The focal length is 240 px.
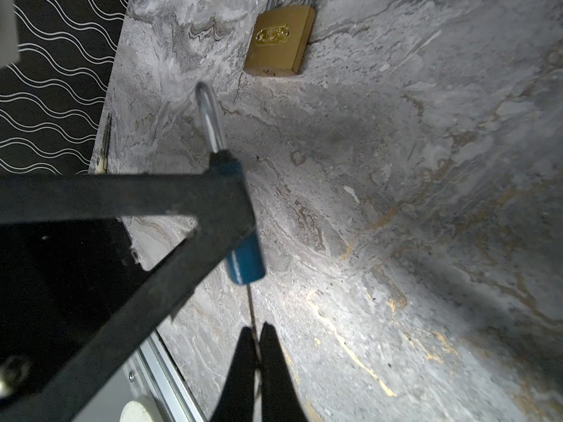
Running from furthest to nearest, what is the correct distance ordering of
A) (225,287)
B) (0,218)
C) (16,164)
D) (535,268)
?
(16,164) > (225,287) > (535,268) > (0,218)

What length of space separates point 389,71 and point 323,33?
0.064 m

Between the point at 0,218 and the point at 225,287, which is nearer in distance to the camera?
the point at 0,218

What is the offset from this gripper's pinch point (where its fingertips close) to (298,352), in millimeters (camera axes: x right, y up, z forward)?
(23, -50, 85)

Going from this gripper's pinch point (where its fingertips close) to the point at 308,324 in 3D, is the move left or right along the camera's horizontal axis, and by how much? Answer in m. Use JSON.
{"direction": "right", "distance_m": 0.030}

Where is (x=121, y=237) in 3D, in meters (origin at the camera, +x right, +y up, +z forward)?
(-0.074, -0.012, 0.102)

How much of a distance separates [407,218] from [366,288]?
47mm

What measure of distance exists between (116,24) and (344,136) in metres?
0.568

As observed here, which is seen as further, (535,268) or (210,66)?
(210,66)

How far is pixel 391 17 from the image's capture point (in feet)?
0.520

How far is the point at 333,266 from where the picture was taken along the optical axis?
170 mm

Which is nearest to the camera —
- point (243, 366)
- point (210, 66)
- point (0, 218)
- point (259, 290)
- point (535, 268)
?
point (0, 218)

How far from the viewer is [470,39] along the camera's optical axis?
0.449 ft

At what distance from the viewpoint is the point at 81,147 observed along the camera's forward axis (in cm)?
48.3

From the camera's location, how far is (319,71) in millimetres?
184

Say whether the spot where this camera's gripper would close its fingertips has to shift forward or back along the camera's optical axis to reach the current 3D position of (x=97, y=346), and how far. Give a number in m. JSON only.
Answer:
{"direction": "back", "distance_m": 0.044}

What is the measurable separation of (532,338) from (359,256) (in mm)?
79

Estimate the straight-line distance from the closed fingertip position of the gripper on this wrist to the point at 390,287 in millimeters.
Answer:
94

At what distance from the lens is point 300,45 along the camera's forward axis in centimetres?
18.1

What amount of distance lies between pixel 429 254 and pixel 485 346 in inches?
1.75

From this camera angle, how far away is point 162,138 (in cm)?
30.3

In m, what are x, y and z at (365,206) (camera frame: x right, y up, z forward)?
(0.054, 0.003, 0.160)

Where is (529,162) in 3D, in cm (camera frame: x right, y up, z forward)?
(11.5, 2.2, 12.3)

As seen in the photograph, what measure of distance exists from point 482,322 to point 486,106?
0.334 ft

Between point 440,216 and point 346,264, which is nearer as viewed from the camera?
point 440,216

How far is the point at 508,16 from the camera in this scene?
129mm

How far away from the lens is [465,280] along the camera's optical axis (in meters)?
0.133
